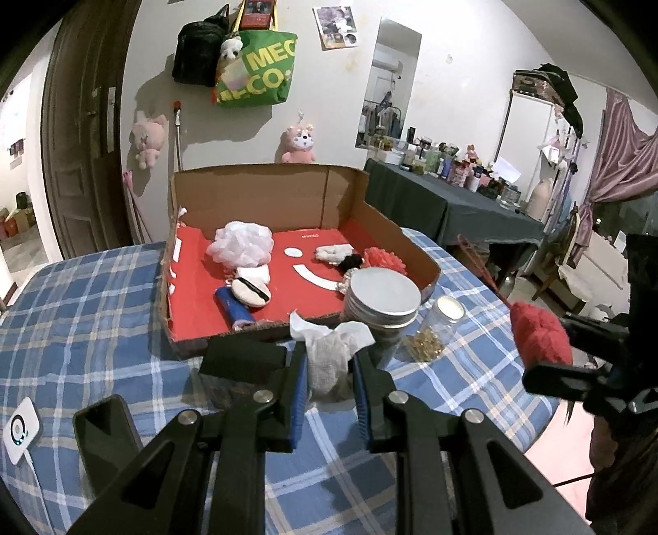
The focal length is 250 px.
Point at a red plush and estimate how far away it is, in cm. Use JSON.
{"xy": [375, 257], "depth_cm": 36.2}
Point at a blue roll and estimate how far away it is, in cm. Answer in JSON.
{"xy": [241, 318], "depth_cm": 27.8}
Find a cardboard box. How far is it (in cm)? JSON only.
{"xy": [320, 201], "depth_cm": 48.5}
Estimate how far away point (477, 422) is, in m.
0.062
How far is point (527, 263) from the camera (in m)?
2.105
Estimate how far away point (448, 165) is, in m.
1.304
